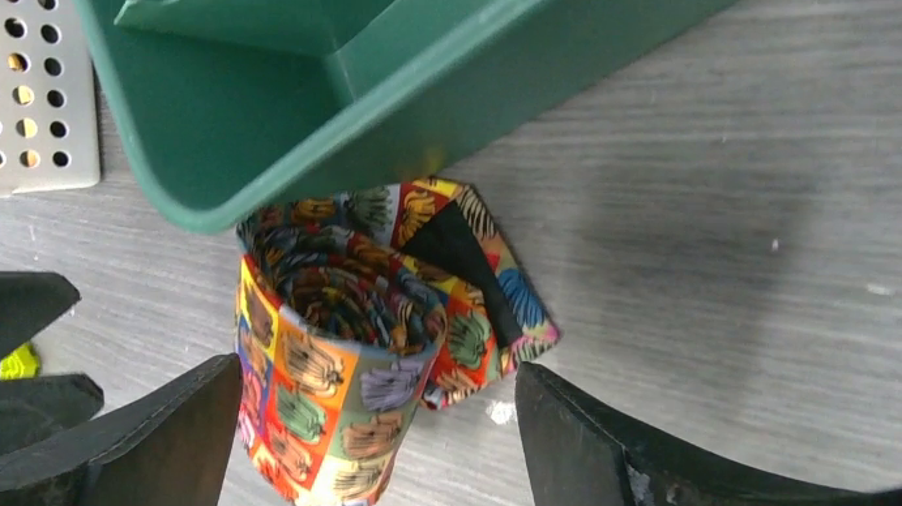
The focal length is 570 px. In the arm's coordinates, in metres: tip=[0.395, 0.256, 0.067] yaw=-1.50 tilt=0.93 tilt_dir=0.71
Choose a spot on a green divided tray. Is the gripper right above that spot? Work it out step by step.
Green divided tray: pixel (287, 97)
Going straight down, the gripper lands at: (374, 372)
Gap right in the image ≈ -0.047 m
Gap up in the image ≈ 0.076 m
Image right, in the arm's axes = (cos(yaw), sin(yaw)) = (cos(-1.50), sin(-1.50)) = (0.071, -0.997)
Image up, in the arm's axes = (-sin(yaw), cos(yaw)) = (0.997, 0.071)
Move = gap right × image right + gap up × image up = -0.047 × (0.071, -0.997) + 0.076 × (0.997, 0.071) = (0.072, 0.052) m
Goal = tip + move = (0.395, 0.256) + (0.072, 0.052) = (0.467, 0.308) m
Length of the move = √(0.072² + 0.052²) = 0.089 m
Lined up (within 0.02 m)? 0.089 ≥ 0.02, so no
